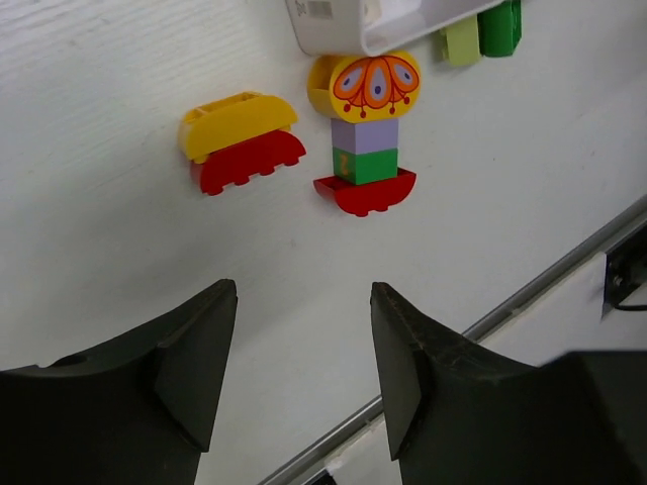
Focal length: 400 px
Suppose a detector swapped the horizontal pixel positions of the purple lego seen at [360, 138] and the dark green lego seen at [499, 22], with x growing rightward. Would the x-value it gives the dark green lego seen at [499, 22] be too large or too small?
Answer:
too small
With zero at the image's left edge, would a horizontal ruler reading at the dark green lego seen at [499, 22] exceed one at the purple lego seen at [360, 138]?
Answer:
yes
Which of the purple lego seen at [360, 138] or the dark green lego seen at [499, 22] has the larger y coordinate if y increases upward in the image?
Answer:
the dark green lego
